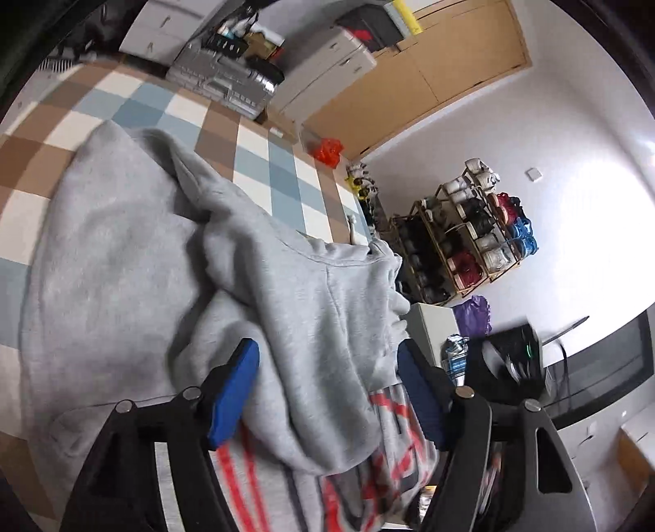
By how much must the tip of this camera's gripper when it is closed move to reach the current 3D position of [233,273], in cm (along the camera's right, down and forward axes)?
(-7.2, -3.9, 5.6)

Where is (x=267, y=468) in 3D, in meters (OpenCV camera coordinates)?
(-0.050, 0.160, 0.165)

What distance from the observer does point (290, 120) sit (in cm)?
111.3

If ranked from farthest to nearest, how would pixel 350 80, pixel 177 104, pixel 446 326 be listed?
1. pixel 350 80
2. pixel 446 326
3. pixel 177 104

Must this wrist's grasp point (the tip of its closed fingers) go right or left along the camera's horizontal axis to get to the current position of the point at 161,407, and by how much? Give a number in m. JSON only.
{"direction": "left", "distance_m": 0.055}

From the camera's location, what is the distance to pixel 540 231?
1136mm

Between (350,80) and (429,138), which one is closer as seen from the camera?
(350,80)

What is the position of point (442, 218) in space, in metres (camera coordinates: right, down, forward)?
(0.704, -0.370, 1.384)

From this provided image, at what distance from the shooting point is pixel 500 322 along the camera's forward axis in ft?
4.143

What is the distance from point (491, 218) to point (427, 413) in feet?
4.765

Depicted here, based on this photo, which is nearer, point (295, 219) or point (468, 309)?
point (295, 219)

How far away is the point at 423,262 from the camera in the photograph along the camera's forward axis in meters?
1.475

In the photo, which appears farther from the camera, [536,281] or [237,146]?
[536,281]

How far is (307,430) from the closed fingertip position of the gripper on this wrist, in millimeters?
79

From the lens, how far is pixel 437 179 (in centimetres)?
168.7

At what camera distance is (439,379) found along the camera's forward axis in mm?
81

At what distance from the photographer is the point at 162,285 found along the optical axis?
0.159m

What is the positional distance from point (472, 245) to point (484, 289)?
34.6 centimetres

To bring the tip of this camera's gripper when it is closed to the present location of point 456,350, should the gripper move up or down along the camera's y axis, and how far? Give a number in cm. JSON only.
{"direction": "down", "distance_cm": 13.5}

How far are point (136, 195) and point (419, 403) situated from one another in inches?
9.62

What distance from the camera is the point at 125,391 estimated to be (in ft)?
0.362

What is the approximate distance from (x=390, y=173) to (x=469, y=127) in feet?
2.716

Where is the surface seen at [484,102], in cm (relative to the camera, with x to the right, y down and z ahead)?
(135.3, -151.6, 142.3)

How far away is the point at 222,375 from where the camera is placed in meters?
0.084

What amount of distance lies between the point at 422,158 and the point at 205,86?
1706 mm

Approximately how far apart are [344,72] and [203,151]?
1063mm

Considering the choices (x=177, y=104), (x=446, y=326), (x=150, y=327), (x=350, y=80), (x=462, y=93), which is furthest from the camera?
(x=462, y=93)
